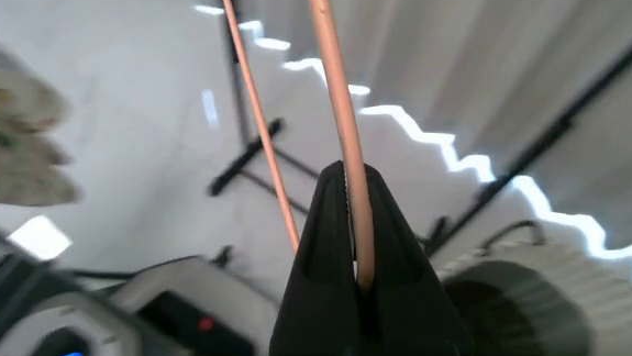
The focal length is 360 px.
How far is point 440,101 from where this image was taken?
1310 mm

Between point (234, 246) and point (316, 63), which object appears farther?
point (316, 63)

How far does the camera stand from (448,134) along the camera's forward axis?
4.635 ft

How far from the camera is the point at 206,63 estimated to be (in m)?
1.539

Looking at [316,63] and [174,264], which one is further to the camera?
[316,63]

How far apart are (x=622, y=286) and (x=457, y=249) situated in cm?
50.9

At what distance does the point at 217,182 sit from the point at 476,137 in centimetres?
95.2

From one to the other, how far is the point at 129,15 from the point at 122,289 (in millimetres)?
1337

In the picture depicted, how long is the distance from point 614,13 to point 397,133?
0.747m

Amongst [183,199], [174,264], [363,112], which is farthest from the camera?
[363,112]

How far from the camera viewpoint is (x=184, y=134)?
1.367 meters

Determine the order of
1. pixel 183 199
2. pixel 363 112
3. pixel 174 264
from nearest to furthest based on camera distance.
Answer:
pixel 174 264, pixel 183 199, pixel 363 112

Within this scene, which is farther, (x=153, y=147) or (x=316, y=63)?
(x=316, y=63)

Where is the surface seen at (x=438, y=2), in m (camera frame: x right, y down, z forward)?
(0.378, -0.544, 1.097)

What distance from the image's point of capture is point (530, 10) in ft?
3.159

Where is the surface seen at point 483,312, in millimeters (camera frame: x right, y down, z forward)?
(514, 414, 1079)

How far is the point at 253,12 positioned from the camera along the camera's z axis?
5.245ft

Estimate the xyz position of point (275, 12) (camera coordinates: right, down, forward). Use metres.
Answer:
(-0.172, -0.701, 1.507)

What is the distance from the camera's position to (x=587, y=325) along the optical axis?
0.850 m

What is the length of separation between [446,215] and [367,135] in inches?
16.87

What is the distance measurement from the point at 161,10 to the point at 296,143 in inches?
37.56

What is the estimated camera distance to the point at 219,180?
1255 mm

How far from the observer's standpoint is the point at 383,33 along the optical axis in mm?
1271
